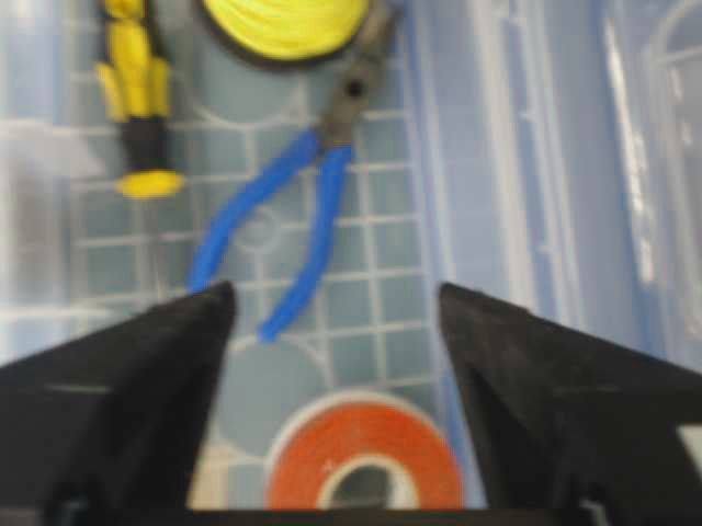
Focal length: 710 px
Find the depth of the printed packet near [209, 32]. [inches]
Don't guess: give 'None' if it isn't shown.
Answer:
None
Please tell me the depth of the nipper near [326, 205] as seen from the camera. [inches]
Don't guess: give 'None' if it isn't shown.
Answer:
Looks like 12.5 inches.
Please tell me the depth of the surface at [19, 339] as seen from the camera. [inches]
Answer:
That's 12.0 inches.
